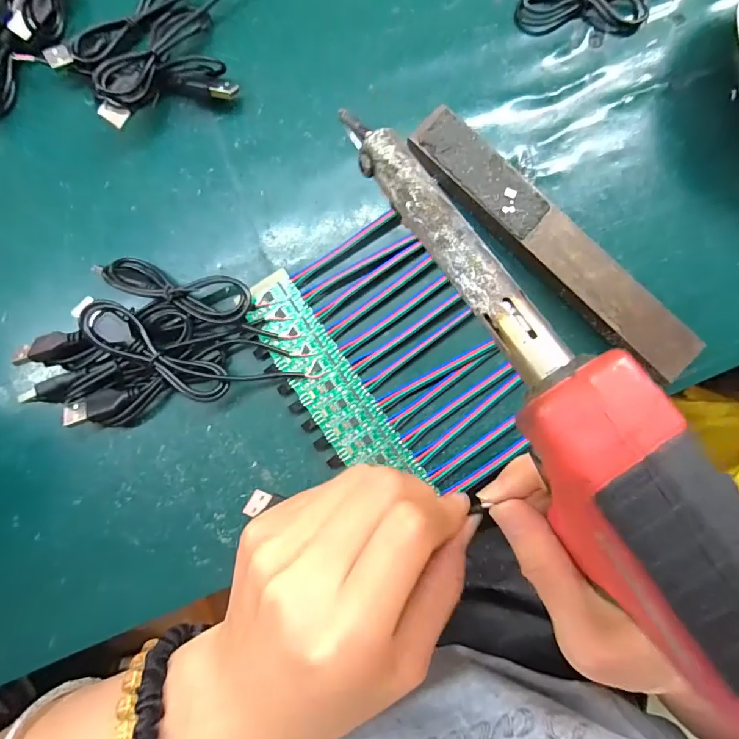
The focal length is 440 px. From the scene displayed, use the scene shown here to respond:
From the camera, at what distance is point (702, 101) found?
236 mm

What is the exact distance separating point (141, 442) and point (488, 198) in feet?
0.76

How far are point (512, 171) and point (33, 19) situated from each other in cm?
28.6

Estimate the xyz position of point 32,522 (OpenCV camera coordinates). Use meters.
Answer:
(-0.183, 0.082, 0.257)

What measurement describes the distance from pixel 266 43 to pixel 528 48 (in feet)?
0.51

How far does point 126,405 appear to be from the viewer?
0.791 ft

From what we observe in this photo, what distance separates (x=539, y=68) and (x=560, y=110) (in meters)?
0.03

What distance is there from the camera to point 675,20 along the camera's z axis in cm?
23.9

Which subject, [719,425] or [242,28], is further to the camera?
[719,425]

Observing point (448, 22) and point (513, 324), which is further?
point (448, 22)

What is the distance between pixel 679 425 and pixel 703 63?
27.7 centimetres

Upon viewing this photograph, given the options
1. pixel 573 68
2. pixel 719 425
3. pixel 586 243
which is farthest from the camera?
pixel 719 425

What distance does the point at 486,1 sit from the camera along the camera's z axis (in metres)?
0.24

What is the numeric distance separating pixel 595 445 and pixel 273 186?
0.743 ft

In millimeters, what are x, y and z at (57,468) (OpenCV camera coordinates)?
(-171, 53, 256)

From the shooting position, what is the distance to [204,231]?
0.831ft

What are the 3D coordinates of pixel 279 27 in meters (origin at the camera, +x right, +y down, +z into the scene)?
(-0.054, -0.207, 0.254)

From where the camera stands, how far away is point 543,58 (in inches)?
9.50

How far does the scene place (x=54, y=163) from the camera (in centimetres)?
26.4

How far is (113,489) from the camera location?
0.826ft

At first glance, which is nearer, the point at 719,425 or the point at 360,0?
the point at 360,0

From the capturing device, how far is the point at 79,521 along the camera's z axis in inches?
10.02

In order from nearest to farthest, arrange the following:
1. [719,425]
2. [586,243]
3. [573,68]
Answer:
[586,243] < [573,68] < [719,425]
